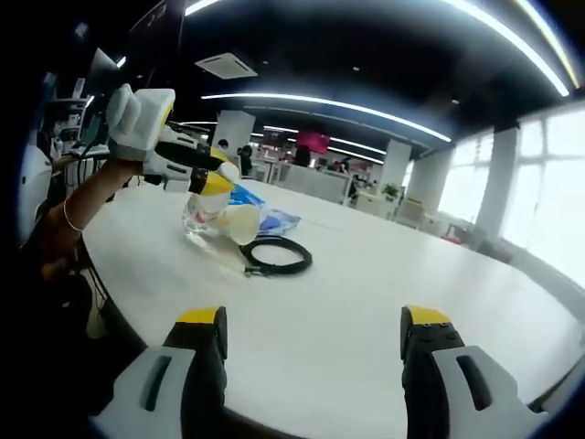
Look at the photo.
- Which is nearer to us in this shot, the bottle @ <199, 214> or the white table @ <383, 273>? Use a full sentence.
- Comparing the bottle @ <199, 214> and the white table @ <383, 273>, the smaller distance from the camera belongs to the bottle.
- From this vantage point, how far off is point <233, 135>? Use a full sentence.
- By my estimate, point <233, 135> is 488.7 centimetres from the camera.
- Could you tell me how far apart the white table @ <383, 273> and the bottle @ <199, 214> really are? Use a full sentence.
- The Euclidean distance from the white table @ <383, 273> to the bottle @ <199, 214> measures 39.3 centimetres.
- Please tell me the depth of point <164, 337> as seen from the camera. Tell me briefly.
- Point <164, 337> lies at roughly 12.3 centimetres from the camera.
- What depth does the camera see point <324, 151> at? Tell me briefly.
- The image puts point <324, 151> at a depth of 353.4 centimetres.
- How long would a straight line from point <233, 135> to point <164, 337> be? Use a full sentence.
- Measured in 3D, the distance from point <233, 135> to point <164, 337> is 583.5 centimetres.
